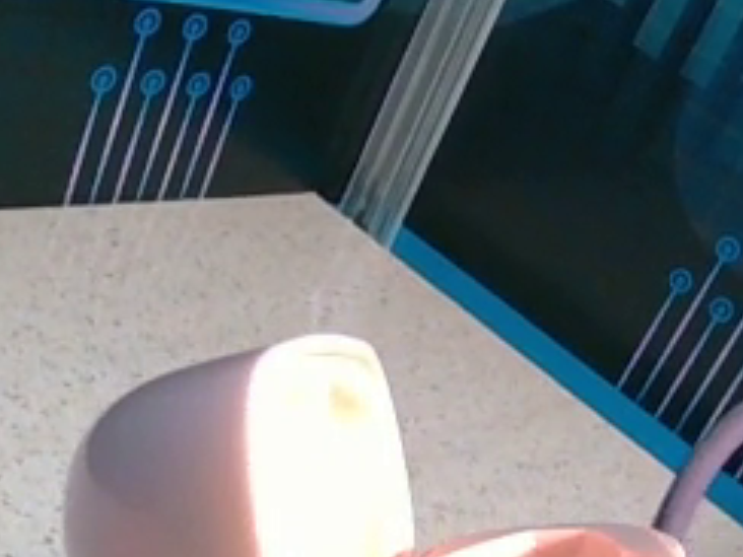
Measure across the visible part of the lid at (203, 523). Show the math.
Real size ≈ 2.3 cm
Edge pixels: (68, 523), (412, 523)
Size in the image = 412 − 68 = 344 px
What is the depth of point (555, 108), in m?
0.885
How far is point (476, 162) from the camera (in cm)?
92.9
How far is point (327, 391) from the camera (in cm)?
7.8
